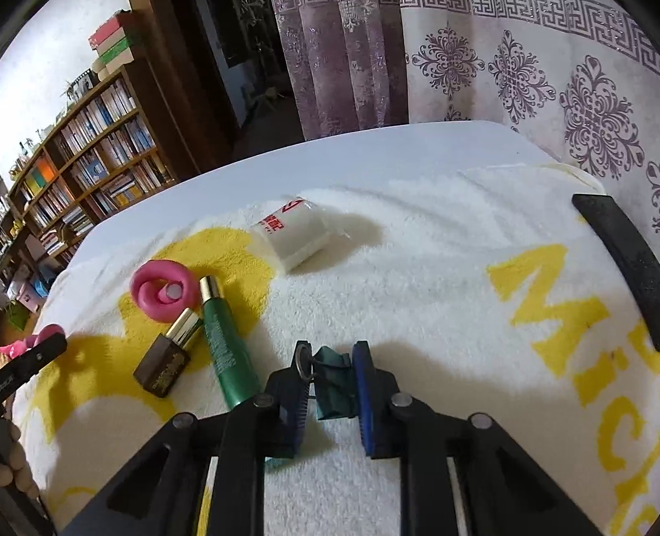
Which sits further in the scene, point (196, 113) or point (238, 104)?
point (238, 104)

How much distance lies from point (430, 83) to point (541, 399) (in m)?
0.437

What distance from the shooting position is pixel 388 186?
220 mm

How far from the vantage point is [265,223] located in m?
0.158

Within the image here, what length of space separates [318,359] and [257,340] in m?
0.045

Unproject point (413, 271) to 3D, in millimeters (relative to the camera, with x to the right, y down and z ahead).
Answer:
(50, 2, 154)

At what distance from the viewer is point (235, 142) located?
7.149ft

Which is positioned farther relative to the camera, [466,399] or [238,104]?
[238,104]

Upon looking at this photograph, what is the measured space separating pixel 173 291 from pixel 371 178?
19.1 centimetres

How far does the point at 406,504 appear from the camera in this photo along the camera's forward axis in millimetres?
40

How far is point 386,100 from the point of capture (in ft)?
1.319

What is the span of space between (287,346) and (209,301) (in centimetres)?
5.9

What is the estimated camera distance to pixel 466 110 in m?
0.363

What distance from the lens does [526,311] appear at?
0.119 meters

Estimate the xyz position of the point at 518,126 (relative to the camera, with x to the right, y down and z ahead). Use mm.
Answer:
(277, -216, 280)

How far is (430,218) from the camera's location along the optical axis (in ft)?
0.597

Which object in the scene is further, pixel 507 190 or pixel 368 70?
pixel 368 70
